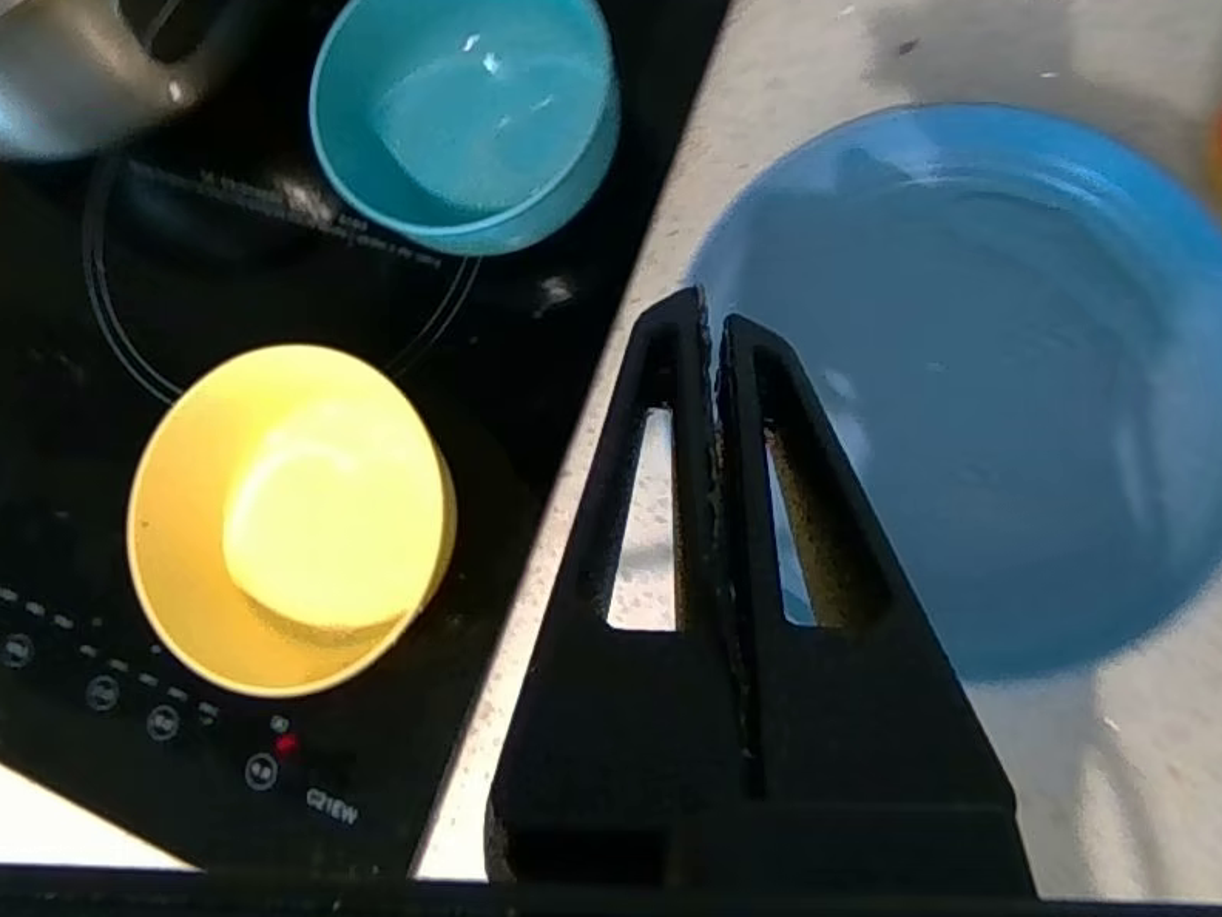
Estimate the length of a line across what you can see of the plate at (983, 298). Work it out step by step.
Physical size: about 19.3 cm
Edge pixels: (858, 120), (1192, 596)
Apparent size = sqrt((1192 - 858)^2 + (596 - 120)^2) = 581 px
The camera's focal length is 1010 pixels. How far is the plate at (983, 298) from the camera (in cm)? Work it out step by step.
Depth = focal length * physical size / apparent size = 1010 * 19.3 / 581 = 33.6 cm
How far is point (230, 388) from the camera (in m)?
0.363
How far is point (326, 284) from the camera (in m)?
0.407
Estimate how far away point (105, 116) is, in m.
0.376
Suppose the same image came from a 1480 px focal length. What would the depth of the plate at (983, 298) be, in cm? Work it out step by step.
Depth = focal length * physical size / apparent size = 1480 * 19.3 / 581 = 49.2 cm
